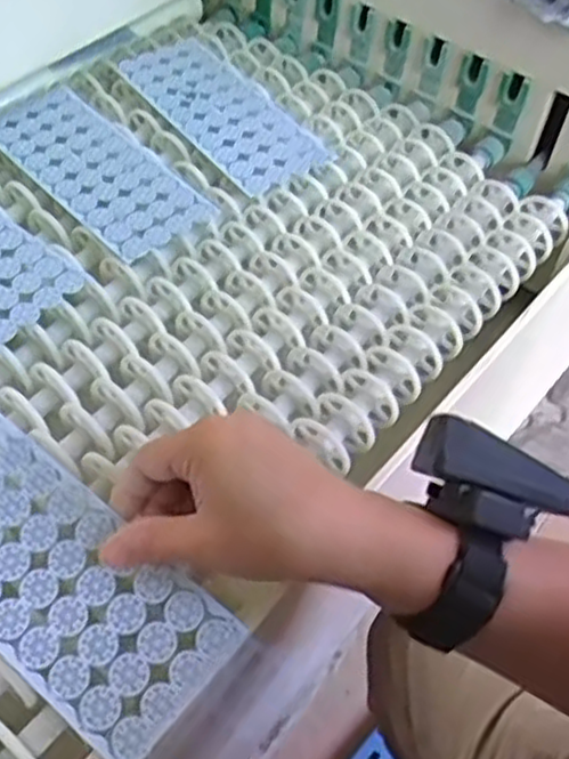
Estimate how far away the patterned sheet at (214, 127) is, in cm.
64.5
